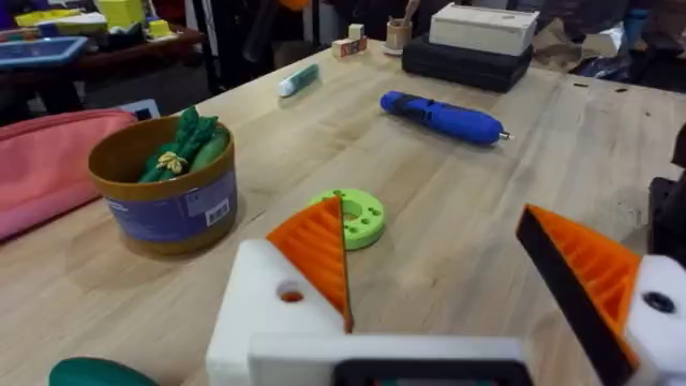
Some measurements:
The true length of the blue screwdriver, not its pixel size, is 21.2 cm.
Of the bucket and the pink pouch, the one nearer the lens is the bucket.
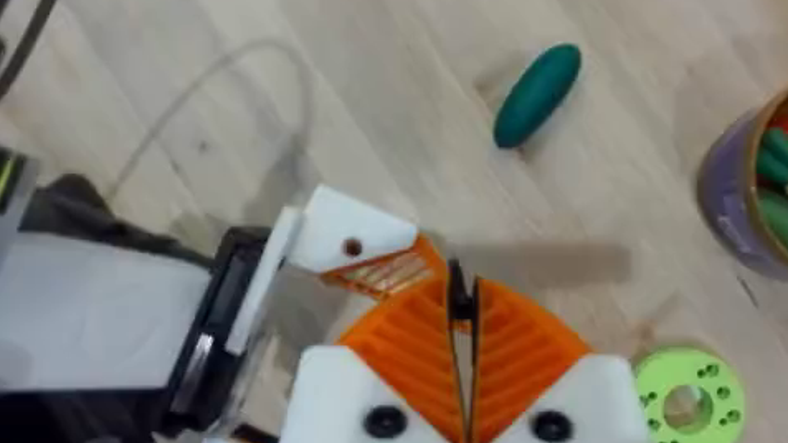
The true length of the vegetable, not its pixel size, is 9.2 cm.
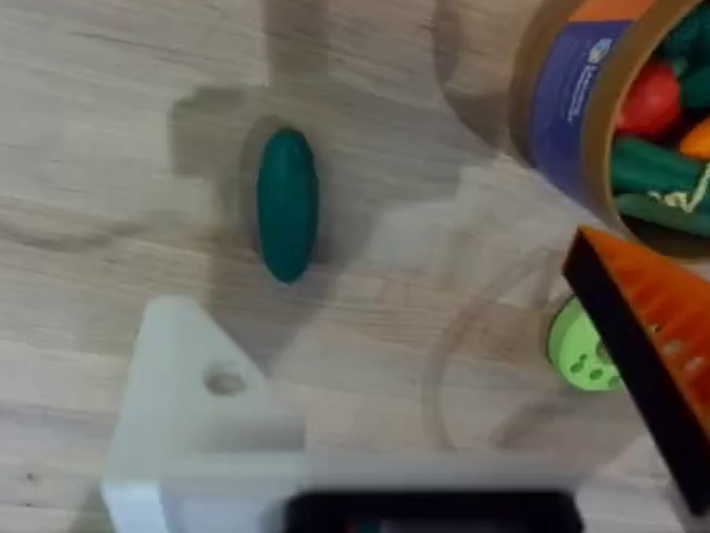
The true length of the dark green vegetable, not its pixel size, is 8.6 cm.
